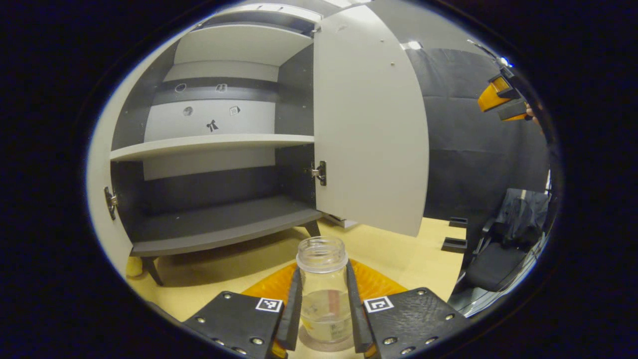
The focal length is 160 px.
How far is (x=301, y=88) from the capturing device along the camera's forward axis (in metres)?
0.42

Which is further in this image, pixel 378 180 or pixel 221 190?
pixel 221 190

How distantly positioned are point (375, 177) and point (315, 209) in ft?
0.68

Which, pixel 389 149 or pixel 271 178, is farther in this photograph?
pixel 271 178

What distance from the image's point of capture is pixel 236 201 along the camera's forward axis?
501mm

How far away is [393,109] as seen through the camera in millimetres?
219

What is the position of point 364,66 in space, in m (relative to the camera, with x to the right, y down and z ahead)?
(0.092, -0.266, 0.229)

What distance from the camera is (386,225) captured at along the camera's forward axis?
0.868 ft

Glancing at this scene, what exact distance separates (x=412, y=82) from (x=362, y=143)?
0.533 ft

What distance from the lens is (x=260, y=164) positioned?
0.56 metres

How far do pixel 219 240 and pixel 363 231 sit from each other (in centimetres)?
45.3

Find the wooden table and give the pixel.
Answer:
(209, 279)

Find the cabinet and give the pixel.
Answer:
(219,224)

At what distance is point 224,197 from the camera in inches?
18.84

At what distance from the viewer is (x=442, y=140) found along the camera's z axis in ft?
2.25

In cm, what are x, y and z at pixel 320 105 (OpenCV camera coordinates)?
(0.4, -21.5, 35.1)

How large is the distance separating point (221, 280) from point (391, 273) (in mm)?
408

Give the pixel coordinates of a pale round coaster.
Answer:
(326, 347)

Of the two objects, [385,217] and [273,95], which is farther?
[273,95]

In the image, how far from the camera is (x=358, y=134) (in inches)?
11.12
